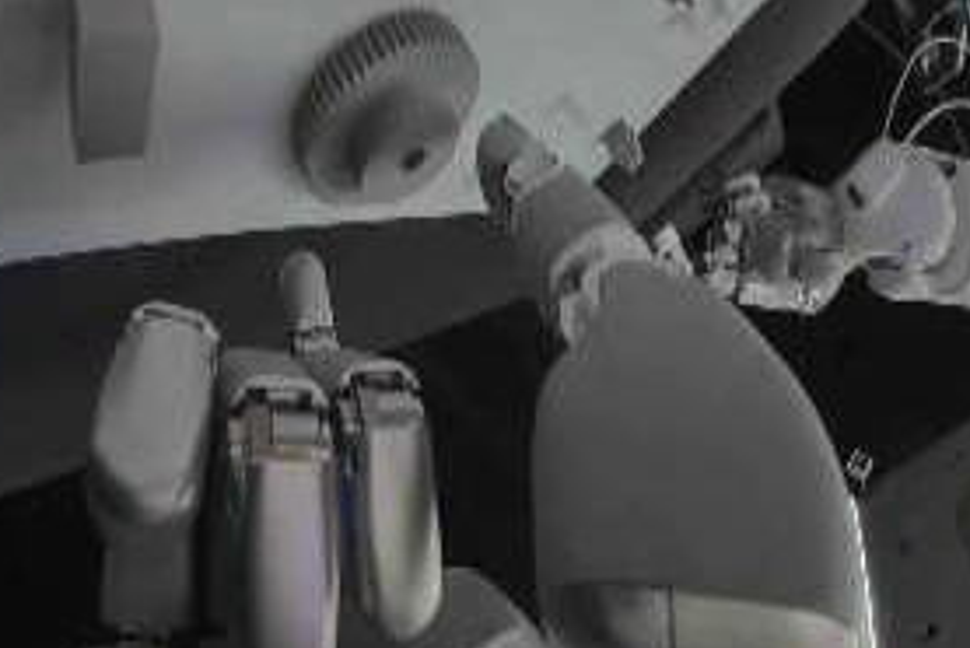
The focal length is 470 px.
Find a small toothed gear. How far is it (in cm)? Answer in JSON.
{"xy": [383, 110], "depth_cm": 12.4}
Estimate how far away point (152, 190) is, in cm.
11.2
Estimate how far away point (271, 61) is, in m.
0.106
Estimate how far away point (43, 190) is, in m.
0.088
